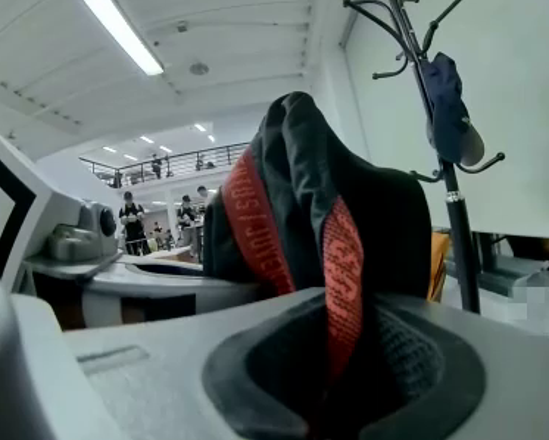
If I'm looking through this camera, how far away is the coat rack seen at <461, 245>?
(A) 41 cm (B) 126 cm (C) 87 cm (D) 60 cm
(A)
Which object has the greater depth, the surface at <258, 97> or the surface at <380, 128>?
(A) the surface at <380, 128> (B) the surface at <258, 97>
(B)
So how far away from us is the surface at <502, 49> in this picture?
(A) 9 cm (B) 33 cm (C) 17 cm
(B)
